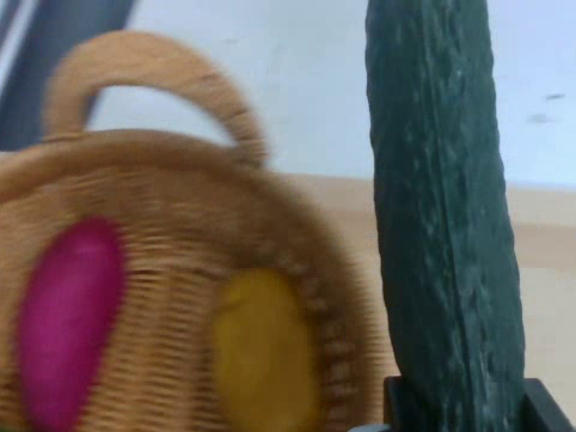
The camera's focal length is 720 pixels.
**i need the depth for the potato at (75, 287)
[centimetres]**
About 34.2 cm from the camera.

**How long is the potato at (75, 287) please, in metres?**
around 0.104 m

